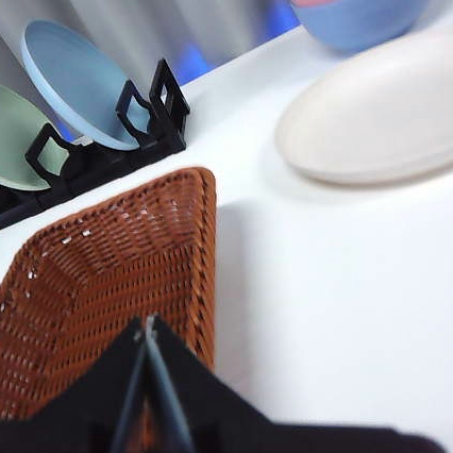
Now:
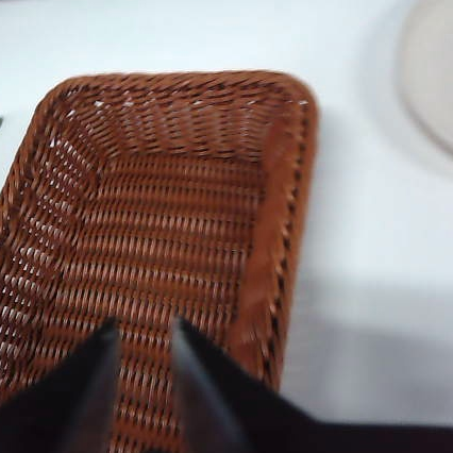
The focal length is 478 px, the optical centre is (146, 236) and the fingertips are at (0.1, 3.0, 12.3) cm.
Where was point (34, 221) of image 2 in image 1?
[15, 333]
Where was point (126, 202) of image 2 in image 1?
[96, 305]
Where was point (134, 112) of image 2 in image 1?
[92, 238]
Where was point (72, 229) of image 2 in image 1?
[52, 339]
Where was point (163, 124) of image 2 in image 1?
[116, 241]
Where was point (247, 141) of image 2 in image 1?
[181, 228]
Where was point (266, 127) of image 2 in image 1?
[189, 210]
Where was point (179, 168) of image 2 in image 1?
[135, 269]
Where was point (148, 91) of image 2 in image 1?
[97, 216]
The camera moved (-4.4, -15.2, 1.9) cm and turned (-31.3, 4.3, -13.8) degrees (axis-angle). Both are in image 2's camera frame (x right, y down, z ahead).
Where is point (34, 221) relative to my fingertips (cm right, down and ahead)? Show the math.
Same point in image 1: (15, 333)
Lens distortion: small
Corrected for the turn = (15, 333) rotated by (31.3, -4.3, 13.8) degrees = (-22, 22)
Disparity in y = 22 - 221 = -199 px
Pixels from centre = 22 - 236 = -214 px
Depth = (focal length * move down - pixels from centre * move ahead) / disparity = (478 * (-15.2) - (-214) * 1.9) / (-199) = (-7265.6 - (-406.6)) / (-199) = -6859 / (-199) = 34.5 cm
Right of the camera = (x - centre x) * depth / focal length = (34 - 146) * 34.5 / 478 = -8.1 cm
Down from the camera = (y - centre y) * depth / focal length = (221 - 236) * 34.5 / 478 = -1.1 cm
Offset = (right, down, depth) - fingertips = (-8.1, -1.1, 34.5) - (0.1, 3.0, 12.3) = (-8.2, -4.1, 22.2) cm
Between the fingers? no
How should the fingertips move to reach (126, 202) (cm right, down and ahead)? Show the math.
Same point in image 1: (96, 305)
Lens distortion: small
Corrected for the turn = (96, 305) rotated by (31.3, -4.3, 13.8) degrees = (71, 13)
Disparity in y = 13 - 202 = -189 px
Pixels from centre = 13 - 236 = -223 px
Depth = (focal length * move down - pixels from centre * move ahead) / disparity = (478 * (-15.2) - (-223) * 1.9) / (-189) = (-7265.6 - (-423.7)) / (-189) = -6841.9 / (-189) = 36.2 cm
Right of the camera = (x - centre x) * depth / focal length = (126 - 146) * 36.2 / 478 = -1.5 cm
Down from the camera = (y - centre y) * depth / focal length = (202 - 236) * 36.2 / 478 = -2.6 cm
Offset = (right, down, depth) - fingertips = (-1.5, -2.6, 36.2) - (0.1, 3.0, 12.3) = (-1.6, -5.6, 23.9) cm
Between the fingers? no
